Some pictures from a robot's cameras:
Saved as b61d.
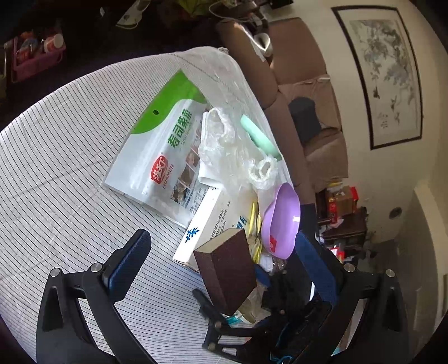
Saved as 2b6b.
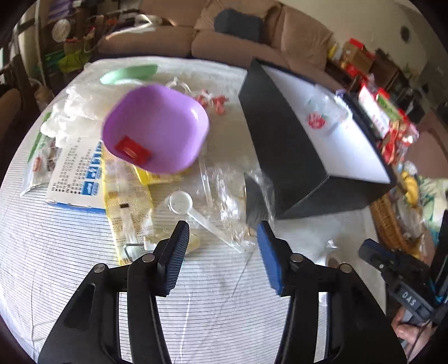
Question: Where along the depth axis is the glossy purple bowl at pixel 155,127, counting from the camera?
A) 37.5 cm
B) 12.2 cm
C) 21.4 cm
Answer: C

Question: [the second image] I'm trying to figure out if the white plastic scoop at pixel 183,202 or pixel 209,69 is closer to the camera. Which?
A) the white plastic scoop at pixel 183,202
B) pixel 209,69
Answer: A

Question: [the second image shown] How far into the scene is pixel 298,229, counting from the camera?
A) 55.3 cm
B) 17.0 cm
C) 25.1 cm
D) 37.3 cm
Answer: C

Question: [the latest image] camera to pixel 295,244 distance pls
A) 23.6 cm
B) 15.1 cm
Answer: A

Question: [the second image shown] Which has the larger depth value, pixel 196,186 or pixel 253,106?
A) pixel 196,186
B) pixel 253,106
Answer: B

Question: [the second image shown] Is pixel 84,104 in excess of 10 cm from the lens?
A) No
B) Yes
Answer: B

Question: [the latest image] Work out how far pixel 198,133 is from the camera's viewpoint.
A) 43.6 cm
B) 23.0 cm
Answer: B

